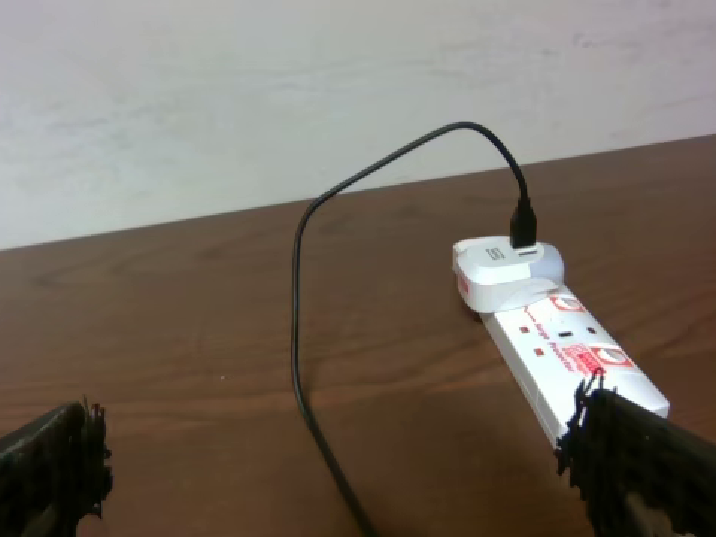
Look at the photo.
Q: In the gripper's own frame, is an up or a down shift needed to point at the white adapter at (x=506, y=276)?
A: Down
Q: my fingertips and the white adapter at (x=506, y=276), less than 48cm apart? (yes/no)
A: Yes
